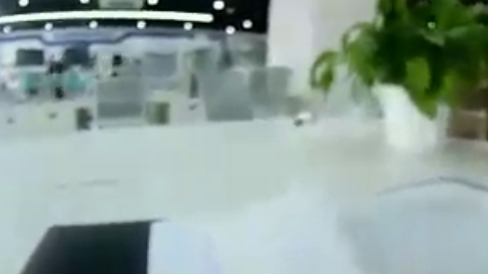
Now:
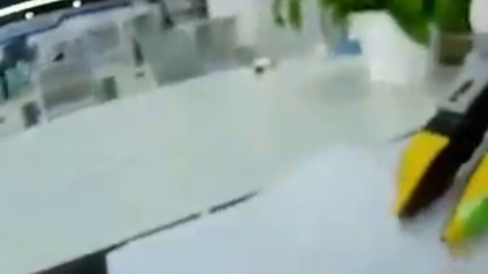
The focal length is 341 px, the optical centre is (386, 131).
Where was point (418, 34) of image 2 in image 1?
[426, 109]
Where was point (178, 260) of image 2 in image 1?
[188, 236]
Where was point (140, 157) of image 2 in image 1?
[179, 173]
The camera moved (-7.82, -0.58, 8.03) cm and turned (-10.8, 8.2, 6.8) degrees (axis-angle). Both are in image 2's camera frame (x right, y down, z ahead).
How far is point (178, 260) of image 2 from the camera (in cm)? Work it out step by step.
In image 1: (188, 236)
Lens distortion: too large to triangulate
Depth by eye ≈ 15.2 cm
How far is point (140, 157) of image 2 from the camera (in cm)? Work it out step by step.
In image 1: (179, 173)
Lens distortion: too large to triangulate
Depth by eye ≈ 29.9 cm
